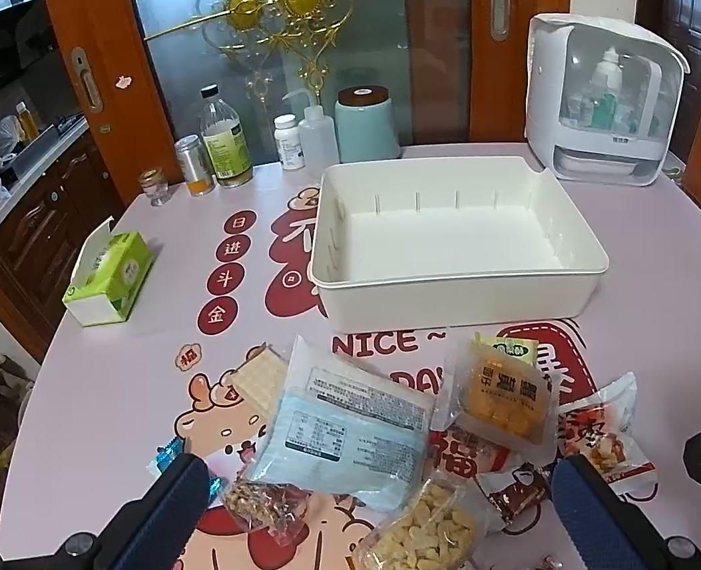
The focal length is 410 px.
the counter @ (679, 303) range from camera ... 42 cm
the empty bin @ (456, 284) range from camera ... 39 cm
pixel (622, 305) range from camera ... 43 cm
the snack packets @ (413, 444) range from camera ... 31 cm
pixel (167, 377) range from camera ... 44 cm
